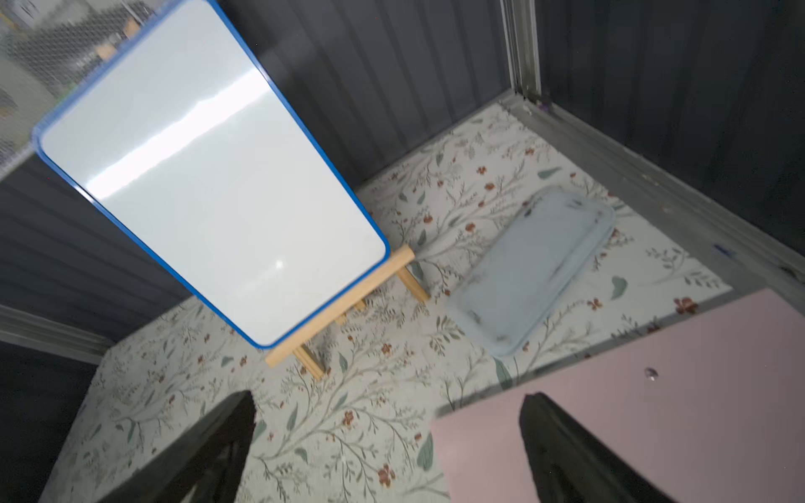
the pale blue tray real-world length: 20.5 cm
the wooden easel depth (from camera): 33.5 cm
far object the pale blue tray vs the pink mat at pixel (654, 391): the pale blue tray
